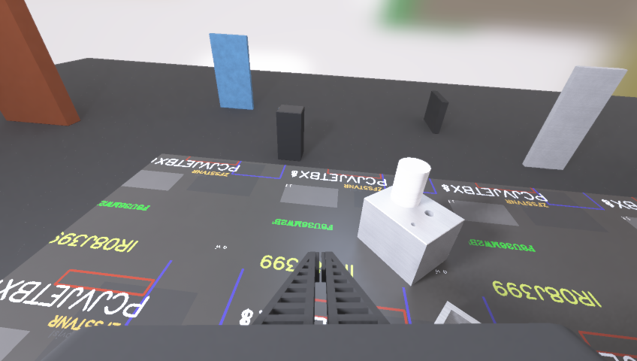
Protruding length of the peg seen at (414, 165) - 3.7 cm
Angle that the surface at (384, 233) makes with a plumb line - 0°
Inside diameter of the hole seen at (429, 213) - 0.9 cm
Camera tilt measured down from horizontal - 34°
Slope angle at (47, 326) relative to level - 0°
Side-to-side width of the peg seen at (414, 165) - 2.8 cm
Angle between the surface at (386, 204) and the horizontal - 0°
